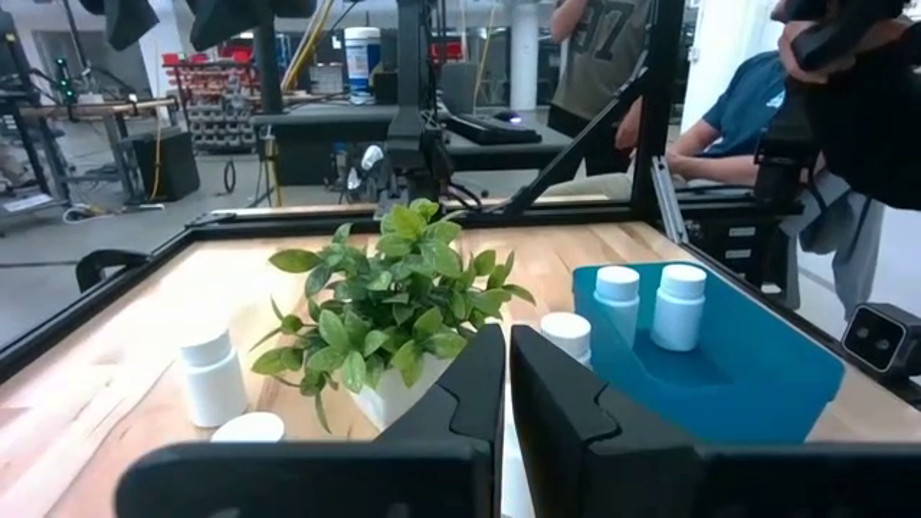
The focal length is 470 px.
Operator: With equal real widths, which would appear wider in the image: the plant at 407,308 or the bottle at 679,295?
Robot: the plant
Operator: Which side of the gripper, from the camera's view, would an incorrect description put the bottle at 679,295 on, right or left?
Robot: left
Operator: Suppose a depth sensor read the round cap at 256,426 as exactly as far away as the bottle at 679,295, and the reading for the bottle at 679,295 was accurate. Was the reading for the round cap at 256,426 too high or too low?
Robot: too high
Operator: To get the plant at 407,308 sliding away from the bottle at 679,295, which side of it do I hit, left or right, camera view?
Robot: right
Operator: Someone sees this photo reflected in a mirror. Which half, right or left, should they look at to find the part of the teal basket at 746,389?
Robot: left
